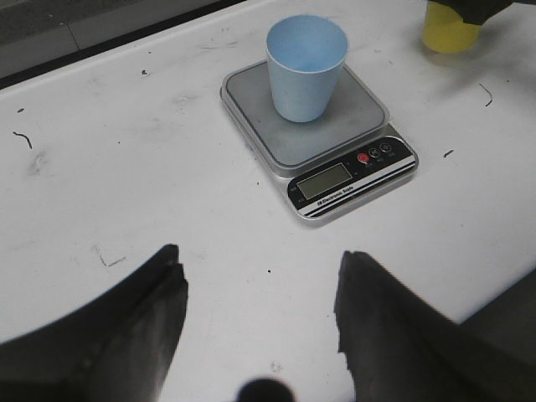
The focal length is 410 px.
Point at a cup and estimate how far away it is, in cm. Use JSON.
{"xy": [306, 45], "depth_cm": 40.5}
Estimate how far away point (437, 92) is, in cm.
50.4
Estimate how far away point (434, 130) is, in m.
0.474
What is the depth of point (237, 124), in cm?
45.3
